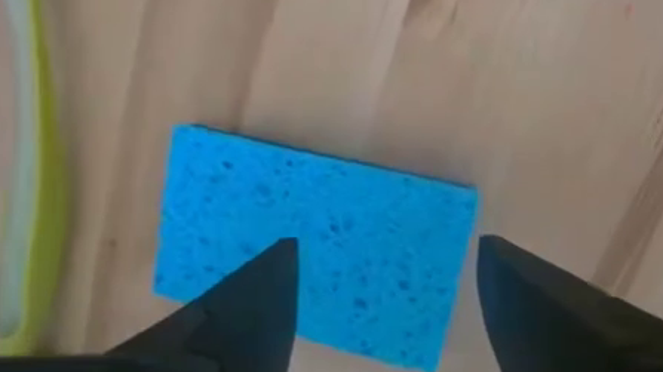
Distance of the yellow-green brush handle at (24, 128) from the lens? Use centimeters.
17.4 cm

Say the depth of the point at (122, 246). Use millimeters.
195 mm

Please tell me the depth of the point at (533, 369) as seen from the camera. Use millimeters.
81 mm

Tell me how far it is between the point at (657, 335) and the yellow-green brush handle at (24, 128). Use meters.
0.194 m

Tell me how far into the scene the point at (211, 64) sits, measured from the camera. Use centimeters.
17.1 cm

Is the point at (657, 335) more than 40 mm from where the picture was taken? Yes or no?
Yes

